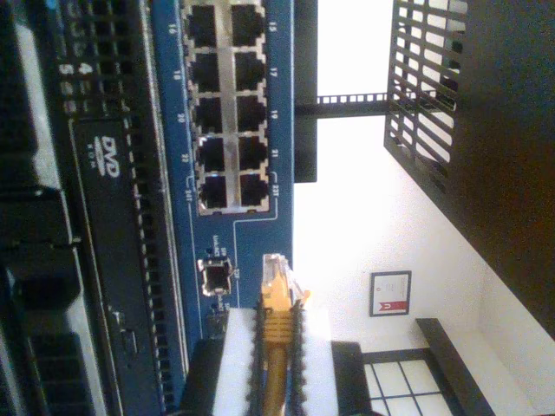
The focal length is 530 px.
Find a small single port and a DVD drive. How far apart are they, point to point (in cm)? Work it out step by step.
Small single port: pixel (213, 278), depth ≈ 20.3 cm
DVD drive: pixel (107, 156), depth ≈ 16.8 cm
Offset in the image plane ≈ 5.2 cm
Depth offset = 20.3 − 16.8 = 3.5 cm
Total distance = √(offset in the image plane² + depth offset²) = √(5.2² + 3.5²) = 6.3 cm
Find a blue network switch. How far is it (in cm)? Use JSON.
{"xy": [259, 113], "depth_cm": 17.9}
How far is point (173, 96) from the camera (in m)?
0.172
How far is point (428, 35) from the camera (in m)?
0.461
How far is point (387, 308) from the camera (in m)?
3.655
